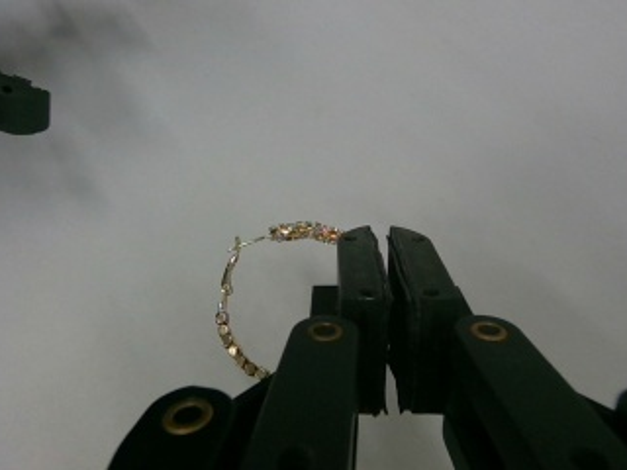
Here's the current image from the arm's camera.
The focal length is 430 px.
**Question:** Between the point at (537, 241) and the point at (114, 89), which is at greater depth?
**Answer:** point at (114, 89)

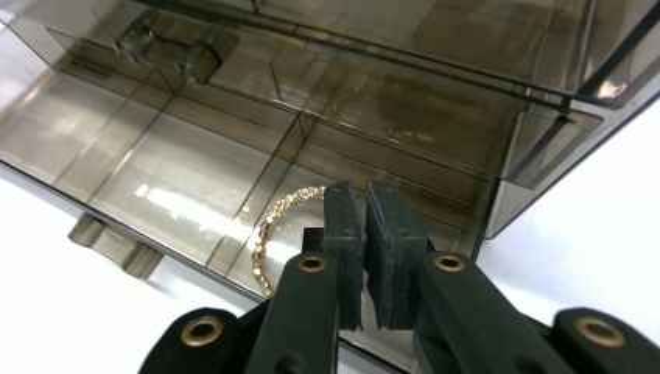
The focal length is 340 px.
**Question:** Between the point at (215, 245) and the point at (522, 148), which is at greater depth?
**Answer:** point at (215, 245)

